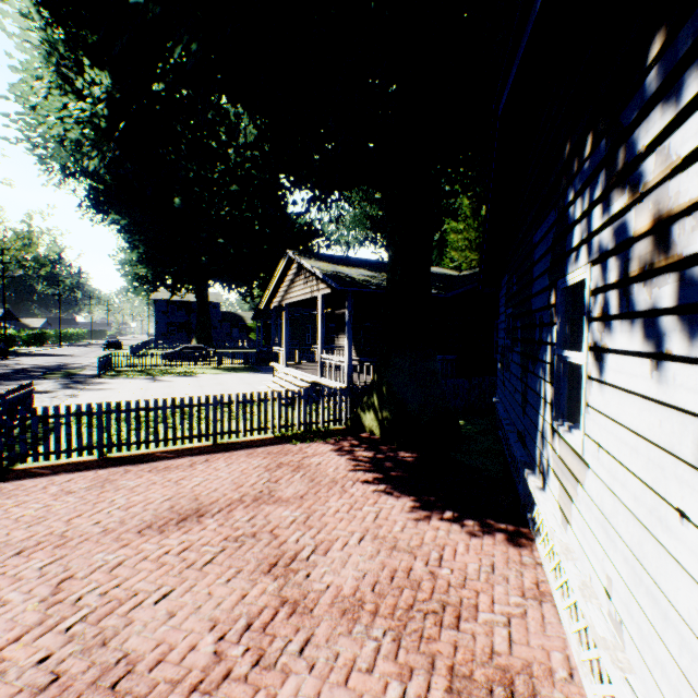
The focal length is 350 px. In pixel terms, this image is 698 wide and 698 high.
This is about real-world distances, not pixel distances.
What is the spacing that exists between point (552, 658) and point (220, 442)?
319 inches

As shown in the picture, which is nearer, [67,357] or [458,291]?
[458,291]

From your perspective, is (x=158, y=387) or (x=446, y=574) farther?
(x=158, y=387)

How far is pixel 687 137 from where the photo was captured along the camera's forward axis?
1.62 meters

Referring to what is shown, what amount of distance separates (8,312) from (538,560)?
8891 cm

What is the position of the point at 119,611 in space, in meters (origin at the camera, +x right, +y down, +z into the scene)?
(-2.43, 2.77, 3.69)

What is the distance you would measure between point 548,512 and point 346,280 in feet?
30.6

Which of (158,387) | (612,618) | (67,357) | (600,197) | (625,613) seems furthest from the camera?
(67,357)

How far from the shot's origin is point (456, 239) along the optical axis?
78.1 ft

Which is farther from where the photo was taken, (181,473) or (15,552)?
(181,473)

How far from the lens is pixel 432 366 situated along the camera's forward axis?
953 cm

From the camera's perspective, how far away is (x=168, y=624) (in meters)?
3.53

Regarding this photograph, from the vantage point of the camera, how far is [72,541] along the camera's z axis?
4.89m

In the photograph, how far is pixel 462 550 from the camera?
479 cm

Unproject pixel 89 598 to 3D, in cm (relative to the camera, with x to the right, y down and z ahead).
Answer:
(-287, 276, 386)

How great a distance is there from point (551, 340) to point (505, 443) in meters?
5.63

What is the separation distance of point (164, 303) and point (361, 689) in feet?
207

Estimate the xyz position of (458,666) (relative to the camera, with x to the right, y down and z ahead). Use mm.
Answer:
(977, 2834, 3111)

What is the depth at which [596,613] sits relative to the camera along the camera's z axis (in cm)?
238

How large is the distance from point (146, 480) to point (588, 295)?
7.83 metres

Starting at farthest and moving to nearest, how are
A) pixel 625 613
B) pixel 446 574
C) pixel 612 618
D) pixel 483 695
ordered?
pixel 446 574 > pixel 483 695 > pixel 612 618 > pixel 625 613

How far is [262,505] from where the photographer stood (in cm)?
596

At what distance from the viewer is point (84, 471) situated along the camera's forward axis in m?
7.30
